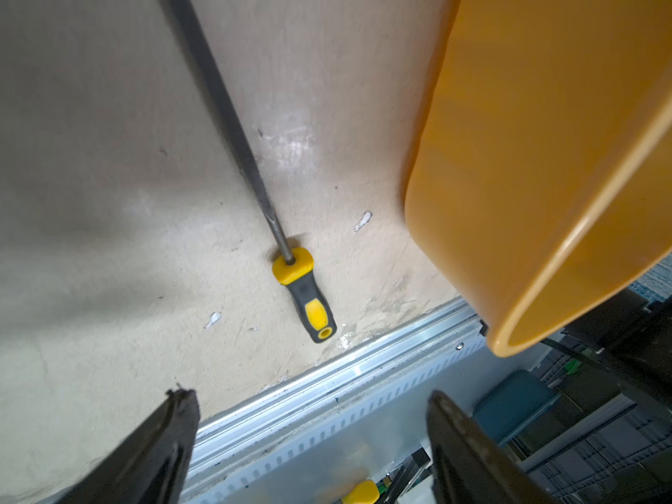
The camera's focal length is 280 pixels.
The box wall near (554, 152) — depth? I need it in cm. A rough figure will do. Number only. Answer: 7
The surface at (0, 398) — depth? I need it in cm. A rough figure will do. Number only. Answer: 9
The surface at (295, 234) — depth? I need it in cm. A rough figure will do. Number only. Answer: 11
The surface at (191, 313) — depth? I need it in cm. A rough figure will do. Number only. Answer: 11
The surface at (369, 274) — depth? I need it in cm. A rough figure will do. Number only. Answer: 16
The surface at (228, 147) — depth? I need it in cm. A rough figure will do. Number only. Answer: 8
